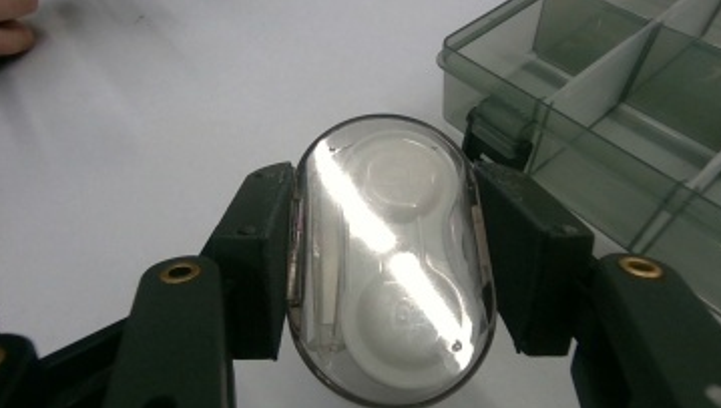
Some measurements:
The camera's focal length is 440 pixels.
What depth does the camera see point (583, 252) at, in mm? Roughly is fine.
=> 72 millimeters
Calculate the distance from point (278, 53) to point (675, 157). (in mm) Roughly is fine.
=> 199 millimeters
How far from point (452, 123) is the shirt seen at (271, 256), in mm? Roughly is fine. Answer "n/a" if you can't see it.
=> n/a
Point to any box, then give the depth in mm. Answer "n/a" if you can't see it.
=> (653, 97), 182 millimeters
